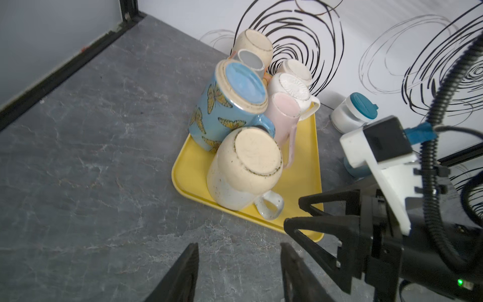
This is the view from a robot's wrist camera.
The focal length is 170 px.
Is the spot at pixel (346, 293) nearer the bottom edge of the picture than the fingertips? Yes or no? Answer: Yes.
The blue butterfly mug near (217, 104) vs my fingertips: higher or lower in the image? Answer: Higher.
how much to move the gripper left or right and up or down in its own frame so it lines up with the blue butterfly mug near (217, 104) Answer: Left by 2.6 cm; up by 4.4 cm.
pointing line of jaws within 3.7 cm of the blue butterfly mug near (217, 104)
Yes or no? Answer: No.
